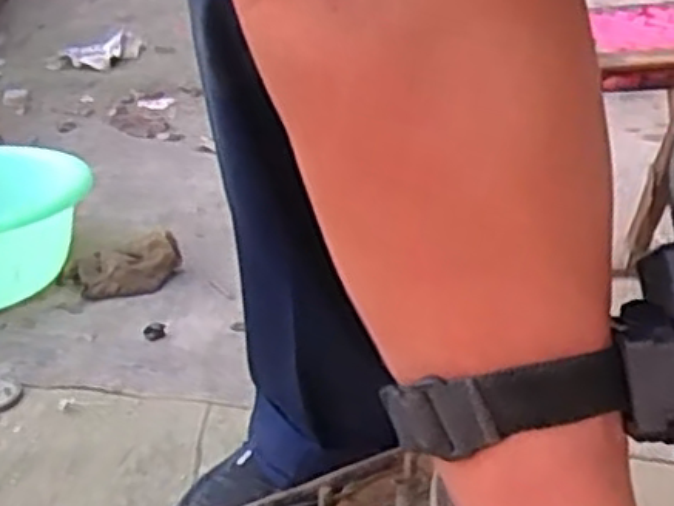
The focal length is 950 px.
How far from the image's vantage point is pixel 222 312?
3.388ft

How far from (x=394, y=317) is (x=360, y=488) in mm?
262

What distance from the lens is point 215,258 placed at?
118.5 cm

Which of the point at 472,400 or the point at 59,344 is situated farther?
the point at 59,344

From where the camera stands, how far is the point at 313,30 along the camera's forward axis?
0.850ft

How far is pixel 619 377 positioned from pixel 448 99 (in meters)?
0.104

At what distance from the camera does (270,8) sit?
260 millimetres

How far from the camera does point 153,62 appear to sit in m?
2.041

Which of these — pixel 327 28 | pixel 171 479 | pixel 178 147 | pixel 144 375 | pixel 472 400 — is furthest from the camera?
pixel 178 147

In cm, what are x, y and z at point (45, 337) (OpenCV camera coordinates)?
(-31.2, 9.0, 99.1)

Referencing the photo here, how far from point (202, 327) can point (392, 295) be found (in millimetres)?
725

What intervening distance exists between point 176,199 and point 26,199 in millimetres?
285

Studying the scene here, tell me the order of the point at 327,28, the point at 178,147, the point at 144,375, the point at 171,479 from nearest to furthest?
the point at 327,28
the point at 171,479
the point at 144,375
the point at 178,147

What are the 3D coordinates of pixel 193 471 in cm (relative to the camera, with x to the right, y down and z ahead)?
(-12.3, 18.8, 80.4)

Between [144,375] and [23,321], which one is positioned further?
[23,321]

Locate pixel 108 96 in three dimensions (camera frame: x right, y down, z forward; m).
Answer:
(-0.458, -0.314, 1.885)

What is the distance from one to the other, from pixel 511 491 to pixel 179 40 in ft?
6.480

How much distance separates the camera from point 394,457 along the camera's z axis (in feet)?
1.781

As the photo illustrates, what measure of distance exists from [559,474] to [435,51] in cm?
13.0

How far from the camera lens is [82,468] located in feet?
2.564

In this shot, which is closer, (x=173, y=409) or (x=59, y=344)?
(x=173, y=409)

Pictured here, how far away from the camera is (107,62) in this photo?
2055 millimetres

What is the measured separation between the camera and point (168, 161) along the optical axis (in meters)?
1.545
